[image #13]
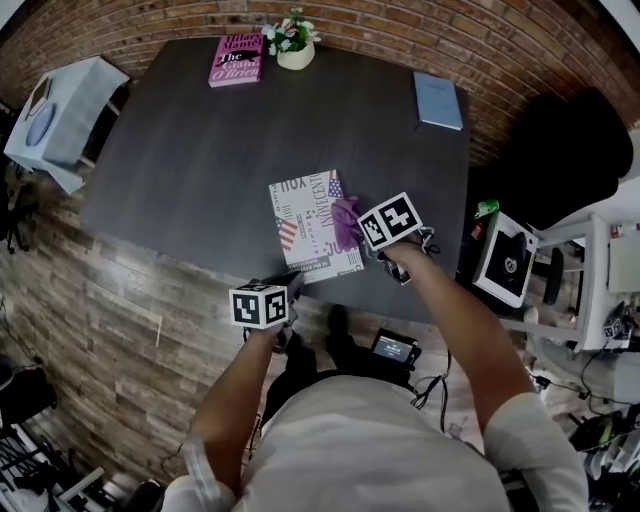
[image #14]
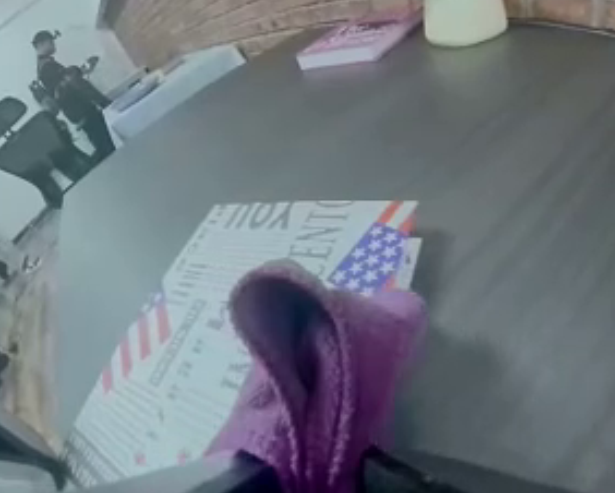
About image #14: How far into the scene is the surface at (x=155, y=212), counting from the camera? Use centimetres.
40.8 centimetres
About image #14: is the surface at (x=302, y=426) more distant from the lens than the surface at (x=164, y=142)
no
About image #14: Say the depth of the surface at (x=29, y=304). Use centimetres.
223.6 centimetres
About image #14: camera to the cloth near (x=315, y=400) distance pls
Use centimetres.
8.7 centimetres
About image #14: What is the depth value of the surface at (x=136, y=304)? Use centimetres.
29.1 centimetres
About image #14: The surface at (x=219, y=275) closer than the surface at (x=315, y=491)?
no
